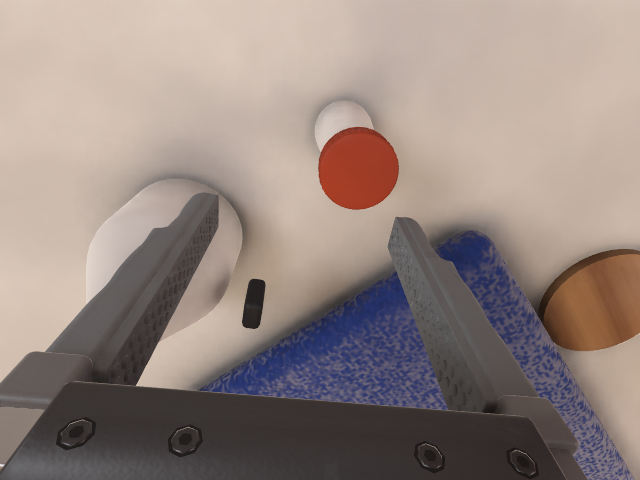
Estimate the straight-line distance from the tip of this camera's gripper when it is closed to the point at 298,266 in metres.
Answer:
0.11

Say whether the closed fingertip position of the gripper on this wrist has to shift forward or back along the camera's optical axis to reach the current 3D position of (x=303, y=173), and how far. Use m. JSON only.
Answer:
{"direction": "forward", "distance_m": 0.075}

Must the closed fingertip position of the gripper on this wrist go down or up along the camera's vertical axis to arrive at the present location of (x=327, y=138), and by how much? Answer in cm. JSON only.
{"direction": "up", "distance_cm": 4.1}

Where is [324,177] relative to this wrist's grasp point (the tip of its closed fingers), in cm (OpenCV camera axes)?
(0.8, -1.8, -1.7)

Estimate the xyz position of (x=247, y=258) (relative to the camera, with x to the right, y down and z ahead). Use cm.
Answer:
(-5.5, 1.4, 27.4)

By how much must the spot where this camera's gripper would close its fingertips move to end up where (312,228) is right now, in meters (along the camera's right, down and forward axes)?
(0.001, 0.000, 0.095)

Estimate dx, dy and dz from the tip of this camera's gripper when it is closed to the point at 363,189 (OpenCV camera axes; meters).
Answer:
(0.025, -0.013, -0.014)

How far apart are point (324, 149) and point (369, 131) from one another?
20mm

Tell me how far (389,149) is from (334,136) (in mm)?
24

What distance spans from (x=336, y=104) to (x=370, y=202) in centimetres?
8.4

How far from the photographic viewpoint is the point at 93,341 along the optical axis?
3.06 inches

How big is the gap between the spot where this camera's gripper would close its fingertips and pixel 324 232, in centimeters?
9.7

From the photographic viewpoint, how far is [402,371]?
28.6 cm

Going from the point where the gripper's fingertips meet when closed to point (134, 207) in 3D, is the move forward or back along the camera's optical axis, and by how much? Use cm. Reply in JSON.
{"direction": "forward", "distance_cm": 2.8}

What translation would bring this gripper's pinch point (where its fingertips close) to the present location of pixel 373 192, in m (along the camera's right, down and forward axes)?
(0.029, -0.012, -0.014)

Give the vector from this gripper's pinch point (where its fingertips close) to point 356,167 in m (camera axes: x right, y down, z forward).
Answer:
(0.021, -0.022, -0.019)

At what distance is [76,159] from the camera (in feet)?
0.77

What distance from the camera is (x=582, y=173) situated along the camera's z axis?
0.25 meters

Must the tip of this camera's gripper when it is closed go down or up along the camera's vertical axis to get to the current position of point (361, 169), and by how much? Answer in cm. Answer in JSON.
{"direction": "up", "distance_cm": 2.1}

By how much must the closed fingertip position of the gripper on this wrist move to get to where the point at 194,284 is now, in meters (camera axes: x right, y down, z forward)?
(-0.060, 0.032, 0.020)
